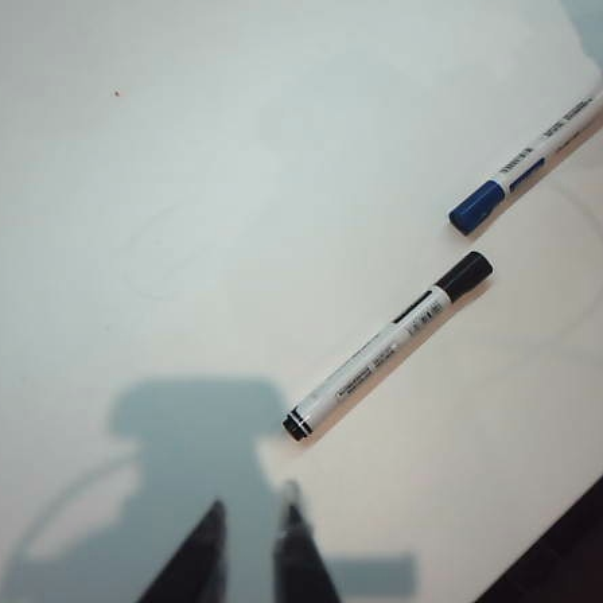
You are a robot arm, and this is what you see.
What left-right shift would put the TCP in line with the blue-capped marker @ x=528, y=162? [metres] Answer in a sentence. To line the gripper up with the blue-capped marker @ x=528, y=162, it needs to move 0.131 m to the right.
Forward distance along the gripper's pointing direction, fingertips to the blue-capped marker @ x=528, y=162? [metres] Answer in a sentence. The approach depth from the fingertips to the blue-capped marker @ x=528, y=162 is about 0.282 m.
